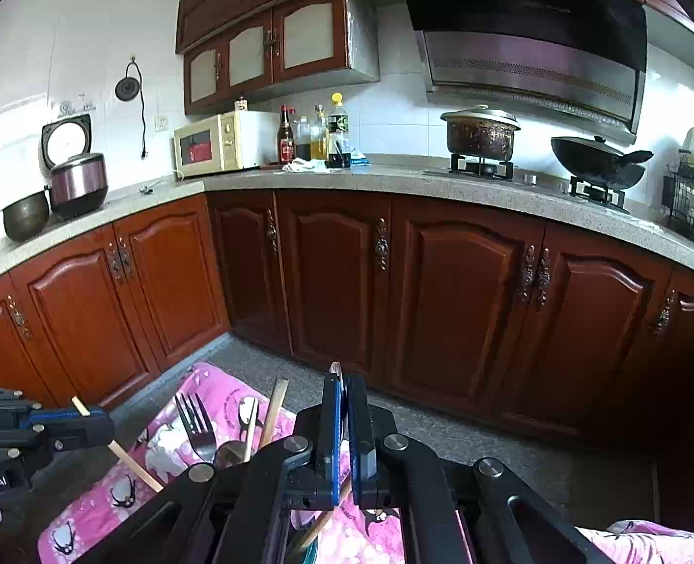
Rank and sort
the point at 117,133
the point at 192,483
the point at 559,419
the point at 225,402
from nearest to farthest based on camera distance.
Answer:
the point at 192,483, the point at 225,402, the point at 559,419, the point at 117,133

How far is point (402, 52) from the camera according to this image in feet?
3.430

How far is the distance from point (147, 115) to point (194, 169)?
466 mm

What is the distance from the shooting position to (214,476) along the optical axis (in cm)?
6.1

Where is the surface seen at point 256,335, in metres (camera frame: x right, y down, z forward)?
(-0.412, 0.240, 1.325)

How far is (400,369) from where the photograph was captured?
98.9cm

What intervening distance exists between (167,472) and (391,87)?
4.817ft

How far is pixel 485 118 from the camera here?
700mm

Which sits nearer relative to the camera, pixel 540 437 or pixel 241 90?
pixel 540 437

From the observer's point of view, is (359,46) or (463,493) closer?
(463,493)

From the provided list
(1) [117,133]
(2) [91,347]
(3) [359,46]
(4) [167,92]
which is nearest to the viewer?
(2) [91,347]

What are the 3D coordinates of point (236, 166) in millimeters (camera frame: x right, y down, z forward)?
(-495, -535, 1254)

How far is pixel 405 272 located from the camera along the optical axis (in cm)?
84.1

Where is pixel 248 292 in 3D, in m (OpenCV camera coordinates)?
(-0.415, 0.039, 1.231)

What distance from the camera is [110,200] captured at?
1024 mm

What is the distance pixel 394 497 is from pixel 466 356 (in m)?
0.869

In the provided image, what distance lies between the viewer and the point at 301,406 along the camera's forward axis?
3.497ft

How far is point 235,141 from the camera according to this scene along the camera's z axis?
47.35 inches

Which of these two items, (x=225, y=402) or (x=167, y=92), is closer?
(x=225, y=402)

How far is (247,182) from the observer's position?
992mm

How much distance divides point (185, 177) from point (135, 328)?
0.881 meters

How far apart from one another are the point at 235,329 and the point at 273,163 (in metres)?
0.821

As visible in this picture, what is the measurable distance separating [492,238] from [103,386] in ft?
4.571
